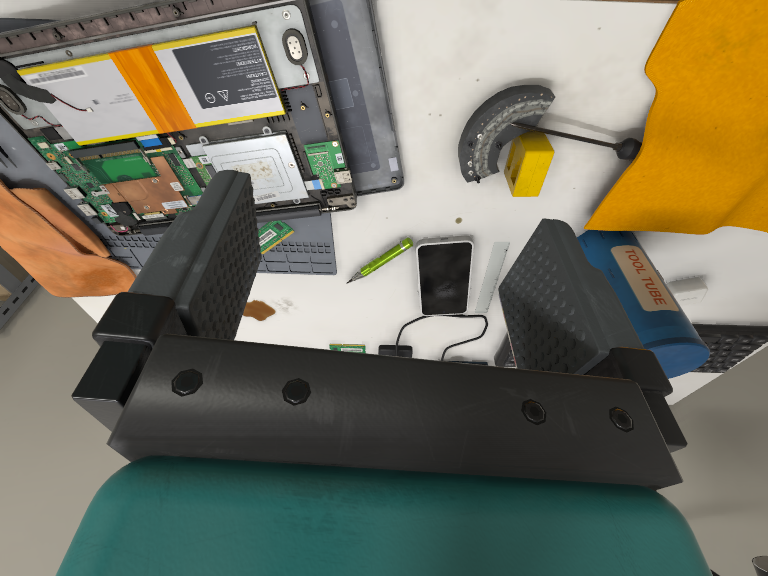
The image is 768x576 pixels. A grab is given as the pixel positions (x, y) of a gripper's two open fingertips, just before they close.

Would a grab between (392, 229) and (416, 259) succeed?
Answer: No

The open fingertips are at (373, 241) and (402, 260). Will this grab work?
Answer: Yes

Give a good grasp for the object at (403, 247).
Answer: [[369, 250], [390, 263]]

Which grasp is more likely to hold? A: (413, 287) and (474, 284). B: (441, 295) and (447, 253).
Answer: A

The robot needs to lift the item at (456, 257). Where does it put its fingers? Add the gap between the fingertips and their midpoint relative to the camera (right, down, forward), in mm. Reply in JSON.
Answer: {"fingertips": [[412, 280], [475, 276]], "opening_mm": 90, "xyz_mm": [87, -14, 523]}

